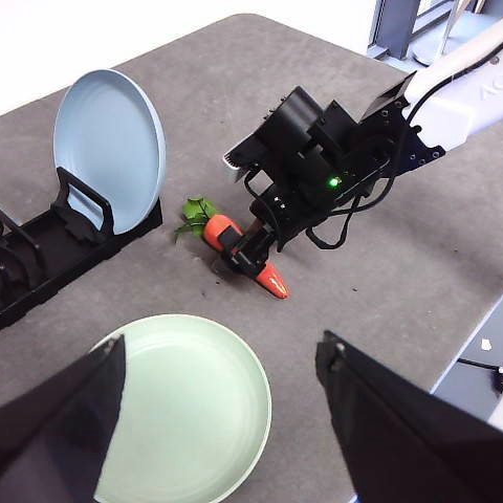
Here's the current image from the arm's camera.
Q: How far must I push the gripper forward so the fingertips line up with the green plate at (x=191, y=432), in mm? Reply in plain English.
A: That'd be 254 mm.
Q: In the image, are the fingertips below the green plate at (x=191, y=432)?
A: No.
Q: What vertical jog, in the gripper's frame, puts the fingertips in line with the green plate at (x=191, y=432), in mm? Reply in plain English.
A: Moving 250 mm down aligns it.
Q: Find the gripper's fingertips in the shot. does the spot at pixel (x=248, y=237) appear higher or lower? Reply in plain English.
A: In the shot, the spot at pixel (x=248, y=237) appears higher than the gripper's fingertips.
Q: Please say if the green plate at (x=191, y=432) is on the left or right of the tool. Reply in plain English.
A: Should be left.
